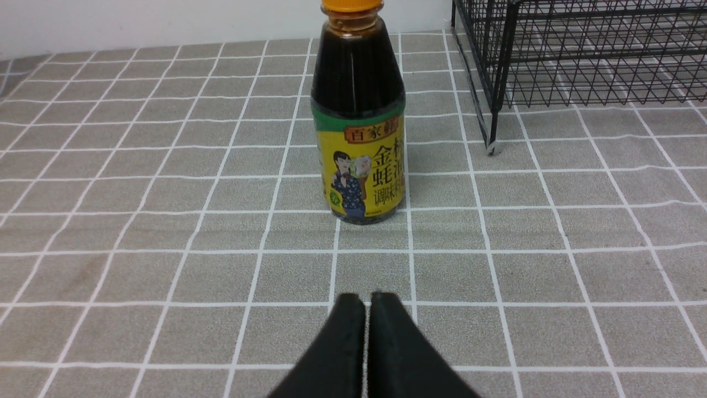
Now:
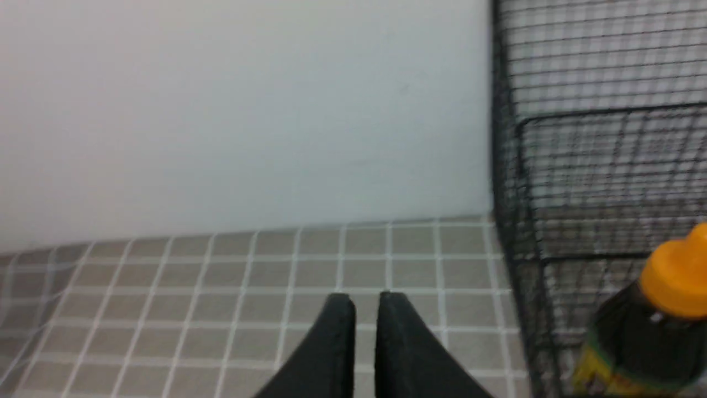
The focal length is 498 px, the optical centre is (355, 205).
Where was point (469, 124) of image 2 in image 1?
out of view
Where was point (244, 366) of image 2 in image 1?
[209, 118]
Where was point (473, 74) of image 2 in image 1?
out of view
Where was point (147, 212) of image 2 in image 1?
[114, 16]
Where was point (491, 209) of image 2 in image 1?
[447, 27]
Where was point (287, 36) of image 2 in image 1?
out of view
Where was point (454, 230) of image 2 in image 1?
[413, 39]
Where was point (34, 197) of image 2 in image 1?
out of view
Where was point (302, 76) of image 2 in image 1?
out of view
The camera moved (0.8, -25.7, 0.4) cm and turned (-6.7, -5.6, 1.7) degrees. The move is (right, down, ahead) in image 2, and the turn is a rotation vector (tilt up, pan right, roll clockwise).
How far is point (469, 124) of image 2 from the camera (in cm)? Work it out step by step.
Match in image 1: out of view, so can't triangulate
Estimated depth ≈ 41.8 cm
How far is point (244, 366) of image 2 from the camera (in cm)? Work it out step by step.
Match in image 1: (209, 118)
Lens distortion: small
Corrected for the turn = (209, 118) rotated by (6.7, 5.6, -1.7) degrees = (254, 63)
Parallax in y = 63 - 366 = -303 px
Pixels from centre = 63 - 205 = -142 px
Depth = (focal length · move down - pixels from centre · move ahead) / parallax = (498 · (-25.7) - (-142) · 0.4) / (-303) = (-12798.6 - (-56.8)) / (-303) = -12741.8 / (-303) = 42.1 cm
